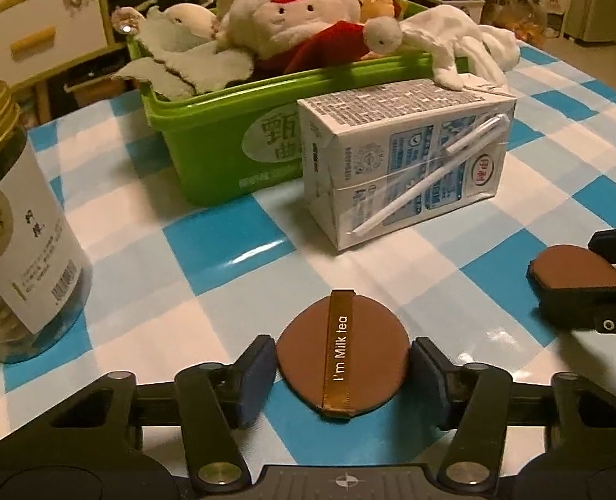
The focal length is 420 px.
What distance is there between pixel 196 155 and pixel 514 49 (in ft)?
0.637

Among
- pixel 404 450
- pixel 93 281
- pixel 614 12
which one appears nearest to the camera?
pixel 404 450

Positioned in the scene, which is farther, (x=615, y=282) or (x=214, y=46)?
(x=214, y=46)

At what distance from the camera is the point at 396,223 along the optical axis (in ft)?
0.670

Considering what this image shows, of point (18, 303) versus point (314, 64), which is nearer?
point (18, 303)

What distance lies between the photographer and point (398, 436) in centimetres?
13.7

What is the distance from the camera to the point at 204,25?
272 mm

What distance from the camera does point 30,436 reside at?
0.063 m

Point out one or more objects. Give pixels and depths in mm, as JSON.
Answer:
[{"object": "milk carton", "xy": [404, 155], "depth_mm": 178}, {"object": "desk", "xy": [600, 143], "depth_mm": 274}, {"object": "white plush", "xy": [465, 42], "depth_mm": 206}, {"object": "pale green cloth", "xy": [190, 59], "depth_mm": 217}, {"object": "Santa doll", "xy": [291, 14], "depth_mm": 198}, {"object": "green bin", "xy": [213, 155], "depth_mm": 206}]

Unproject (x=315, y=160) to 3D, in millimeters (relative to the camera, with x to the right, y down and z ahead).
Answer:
(3, -40, 187)

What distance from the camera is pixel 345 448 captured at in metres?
0.136

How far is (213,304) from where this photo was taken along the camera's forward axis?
184 millimetres

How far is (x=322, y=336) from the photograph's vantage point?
0.156 meters

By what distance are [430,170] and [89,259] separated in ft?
0.601

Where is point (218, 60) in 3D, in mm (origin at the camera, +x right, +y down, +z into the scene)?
(-52, -107, 218)

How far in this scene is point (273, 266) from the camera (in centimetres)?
19.8

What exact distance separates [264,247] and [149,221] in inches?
2.87

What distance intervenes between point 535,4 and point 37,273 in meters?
1.765
